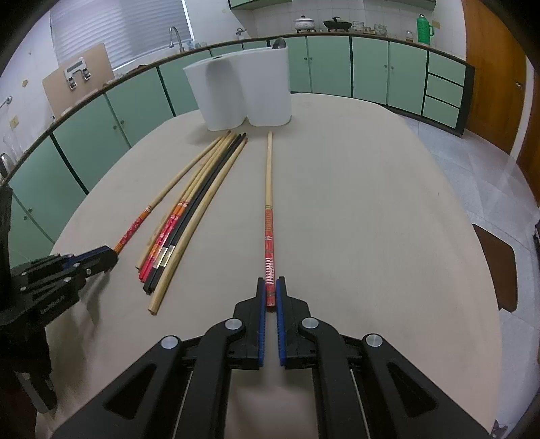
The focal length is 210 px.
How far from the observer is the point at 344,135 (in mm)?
241

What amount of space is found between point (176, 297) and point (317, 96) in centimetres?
42.6

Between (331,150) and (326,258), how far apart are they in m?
0.14

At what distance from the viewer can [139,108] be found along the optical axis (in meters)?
1.05

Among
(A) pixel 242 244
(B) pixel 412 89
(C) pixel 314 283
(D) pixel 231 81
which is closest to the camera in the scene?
(C) pixel 314 283

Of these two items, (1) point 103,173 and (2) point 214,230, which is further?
(1) point 103,173

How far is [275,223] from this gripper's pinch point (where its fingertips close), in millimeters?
53

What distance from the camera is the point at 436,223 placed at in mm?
134

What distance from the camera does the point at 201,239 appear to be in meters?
0.16

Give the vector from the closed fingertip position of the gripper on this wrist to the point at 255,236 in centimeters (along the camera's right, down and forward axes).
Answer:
(-1.2, -3.1, 2.7)

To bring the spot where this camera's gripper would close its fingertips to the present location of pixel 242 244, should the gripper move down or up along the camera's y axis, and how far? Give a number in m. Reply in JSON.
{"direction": "up", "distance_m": 0.026}

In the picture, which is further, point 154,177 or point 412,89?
point 412,89

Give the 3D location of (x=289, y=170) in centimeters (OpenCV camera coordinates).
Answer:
(2.0, -6.0, 20.4)

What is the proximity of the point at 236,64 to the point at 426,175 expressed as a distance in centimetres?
27.1

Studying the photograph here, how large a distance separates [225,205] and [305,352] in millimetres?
147

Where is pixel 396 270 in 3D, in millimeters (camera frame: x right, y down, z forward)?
(85, 27, 119)

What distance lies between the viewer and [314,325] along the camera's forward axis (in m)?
0.08

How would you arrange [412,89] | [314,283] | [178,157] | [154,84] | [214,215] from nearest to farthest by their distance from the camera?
[314,283] < [214,215] < [178,157] < [154,84] < [412,89]

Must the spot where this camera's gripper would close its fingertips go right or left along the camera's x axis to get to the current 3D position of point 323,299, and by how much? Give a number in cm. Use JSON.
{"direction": "right", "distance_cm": 3.1}

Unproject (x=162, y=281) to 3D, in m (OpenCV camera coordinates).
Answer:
(-0.080, 0.038, 0.136)

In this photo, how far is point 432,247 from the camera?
12.2cm

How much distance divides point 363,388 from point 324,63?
2353 millimetres

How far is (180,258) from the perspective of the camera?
154mm

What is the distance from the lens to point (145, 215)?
19.6 centimetres

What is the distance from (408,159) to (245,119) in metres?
0.26

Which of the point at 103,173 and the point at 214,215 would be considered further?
the point at 103,173

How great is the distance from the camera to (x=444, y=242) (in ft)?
0.40
